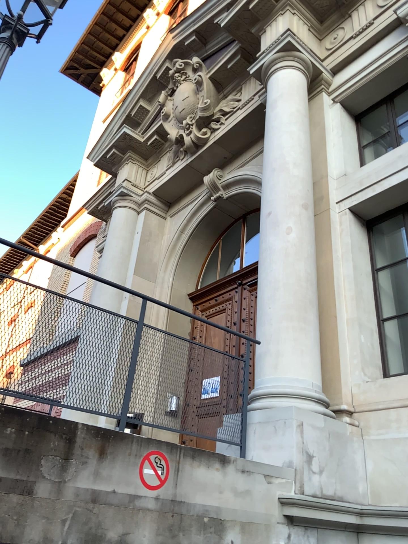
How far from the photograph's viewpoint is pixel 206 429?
335 centimetres

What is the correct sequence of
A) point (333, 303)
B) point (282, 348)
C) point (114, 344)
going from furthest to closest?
1. point (333, 303)
2. point (282, 348)
3. point (114, 344)

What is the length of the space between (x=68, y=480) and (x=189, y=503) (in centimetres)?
75

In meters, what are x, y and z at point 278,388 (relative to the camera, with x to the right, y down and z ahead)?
(0.63, 1.02, 3.75)

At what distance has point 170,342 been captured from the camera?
3352 mm

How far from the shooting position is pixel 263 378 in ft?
12.6

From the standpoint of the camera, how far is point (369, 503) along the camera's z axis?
327 centimetres

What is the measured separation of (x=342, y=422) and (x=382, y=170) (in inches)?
97.5

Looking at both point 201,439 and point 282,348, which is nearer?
point 201,439

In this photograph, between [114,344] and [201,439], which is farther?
[201,439]

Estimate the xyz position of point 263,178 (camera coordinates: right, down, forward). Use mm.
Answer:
(663, -967, 4941)

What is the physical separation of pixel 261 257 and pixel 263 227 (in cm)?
35

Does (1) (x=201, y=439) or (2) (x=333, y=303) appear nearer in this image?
(1) (x=201, y=439)

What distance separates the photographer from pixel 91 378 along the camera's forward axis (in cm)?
286

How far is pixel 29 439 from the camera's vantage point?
211 centimetres

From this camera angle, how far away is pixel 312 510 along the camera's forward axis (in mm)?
3023

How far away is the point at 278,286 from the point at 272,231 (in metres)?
0.65

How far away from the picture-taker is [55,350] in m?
2.77

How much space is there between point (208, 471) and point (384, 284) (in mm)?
2970

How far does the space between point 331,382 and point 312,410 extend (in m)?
0.61

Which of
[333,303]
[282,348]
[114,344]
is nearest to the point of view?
[114,344]

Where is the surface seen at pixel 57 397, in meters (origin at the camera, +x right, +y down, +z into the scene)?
(-0.87, 0.78, 2.67)

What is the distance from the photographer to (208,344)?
3.59 metres
